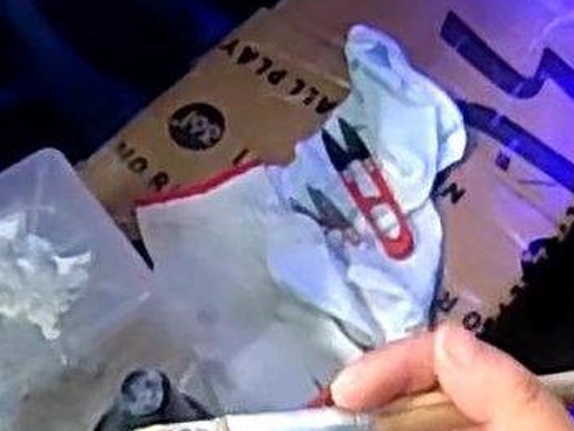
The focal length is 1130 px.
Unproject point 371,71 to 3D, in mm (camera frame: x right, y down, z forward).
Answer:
(51, -86, 682)

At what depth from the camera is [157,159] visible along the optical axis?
694mm

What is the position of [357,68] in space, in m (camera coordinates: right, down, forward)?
(0.043, -0.089, 0.689)

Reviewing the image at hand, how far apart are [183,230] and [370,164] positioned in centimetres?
11.8

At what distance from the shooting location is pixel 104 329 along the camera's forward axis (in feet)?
1.74

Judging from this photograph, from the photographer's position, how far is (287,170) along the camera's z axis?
2.239 ft

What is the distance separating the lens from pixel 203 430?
0.29 metres

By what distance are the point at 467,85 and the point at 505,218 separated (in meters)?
0.10

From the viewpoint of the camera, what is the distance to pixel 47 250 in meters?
0.54

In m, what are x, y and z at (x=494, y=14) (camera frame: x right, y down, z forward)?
(0.139, -0.135, 0.756)

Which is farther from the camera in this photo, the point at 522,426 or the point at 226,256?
the point at 226,256

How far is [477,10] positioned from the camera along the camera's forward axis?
756 mm

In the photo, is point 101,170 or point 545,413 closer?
point 545,413

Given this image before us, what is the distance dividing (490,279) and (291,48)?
200 mm

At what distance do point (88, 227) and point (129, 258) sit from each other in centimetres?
2.5

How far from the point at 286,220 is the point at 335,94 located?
0.10 m

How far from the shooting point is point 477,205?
2.221ft

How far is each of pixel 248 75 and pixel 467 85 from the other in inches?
5.52

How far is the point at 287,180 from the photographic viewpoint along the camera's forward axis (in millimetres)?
678

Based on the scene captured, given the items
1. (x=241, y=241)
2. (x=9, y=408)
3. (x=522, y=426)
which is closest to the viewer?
(x=522, y=426)

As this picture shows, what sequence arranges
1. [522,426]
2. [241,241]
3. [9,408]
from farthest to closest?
[241,241], [9,408], [522,426]

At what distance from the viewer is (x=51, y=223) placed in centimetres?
55.1

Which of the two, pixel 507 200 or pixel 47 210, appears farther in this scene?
pixel 507 200
